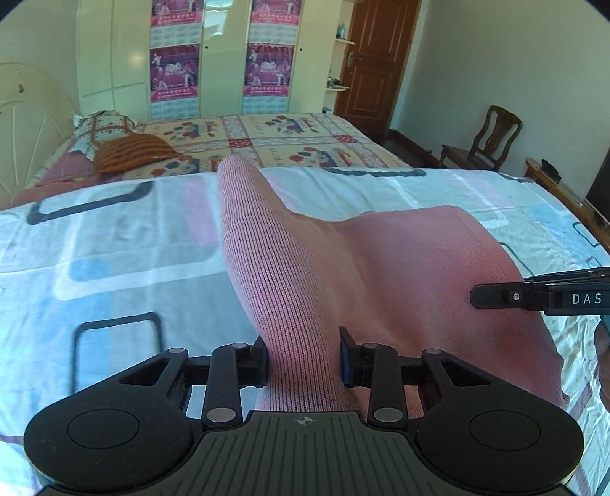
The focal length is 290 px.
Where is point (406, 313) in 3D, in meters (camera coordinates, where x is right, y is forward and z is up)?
(0.070, 0.188, -0.034)

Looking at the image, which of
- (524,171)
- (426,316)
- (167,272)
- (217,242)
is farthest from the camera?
(524,171)

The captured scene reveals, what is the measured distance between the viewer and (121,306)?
25.2cm

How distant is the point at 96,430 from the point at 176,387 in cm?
3.2

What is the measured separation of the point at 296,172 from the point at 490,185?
0.528 metres

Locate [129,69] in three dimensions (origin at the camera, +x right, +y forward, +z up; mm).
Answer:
(-1296, 1422, 1434)

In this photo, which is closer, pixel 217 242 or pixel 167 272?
pixel 167 272

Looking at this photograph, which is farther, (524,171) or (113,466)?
(524,171)

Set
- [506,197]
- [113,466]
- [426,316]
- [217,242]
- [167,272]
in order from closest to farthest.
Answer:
[113,466] < [426,316] < [167,272] < [217,242] < [506,197]

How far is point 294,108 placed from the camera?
7.270 ft

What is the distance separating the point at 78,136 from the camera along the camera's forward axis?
1015 mm

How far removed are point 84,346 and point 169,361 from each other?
0.724ft

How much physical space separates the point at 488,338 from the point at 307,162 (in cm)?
116.1

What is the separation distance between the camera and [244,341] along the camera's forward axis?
0.258 m

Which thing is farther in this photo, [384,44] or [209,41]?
[384,44]

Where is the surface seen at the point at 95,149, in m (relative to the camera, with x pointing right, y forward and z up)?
(-0.946, 0.943, 0.517)

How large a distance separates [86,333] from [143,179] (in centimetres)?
30.0

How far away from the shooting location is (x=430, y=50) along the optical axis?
2.329 meters

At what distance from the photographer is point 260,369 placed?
9.9 cm

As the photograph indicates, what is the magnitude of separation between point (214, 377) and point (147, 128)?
1.794 metres

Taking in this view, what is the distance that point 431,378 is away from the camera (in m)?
0.075

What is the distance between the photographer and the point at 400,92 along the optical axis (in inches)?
113.80

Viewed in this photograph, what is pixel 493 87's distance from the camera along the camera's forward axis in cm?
183.7
